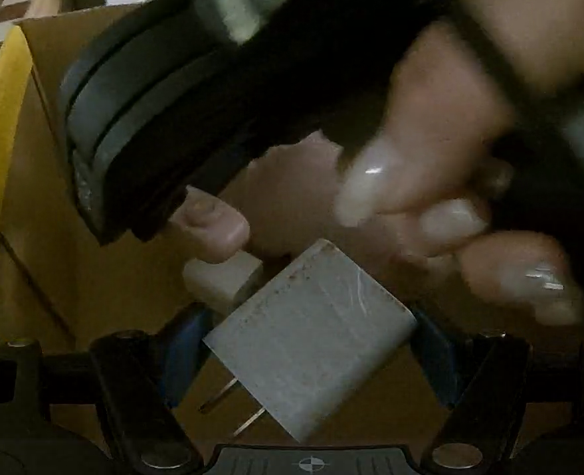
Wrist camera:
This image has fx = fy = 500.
Input: What's the straight distance from the white plug adapter seen at (312, 336) over to point (10, 253) (millimeters)? Number only.
Output: 111
Input: Which is closer to the camera if you compare point (10, 253) and the white plug adapter seen at (312, 336)?
Output: white plug adapter seen at (312, 336)
Input: Find the depth of point (324, 297). Answer in millimeters. Number only.
Output: 140
Input: Quick one: depth of point (117, 74) (millimeters)? Number only.
Output: 84
Input: Please report the distance between the lens and point (322, 453). Answer in millimeters. Number only.
Output: 65
Input: From the camera, how far is point (406, 116) (millimeters)? Number only.
Output: 81
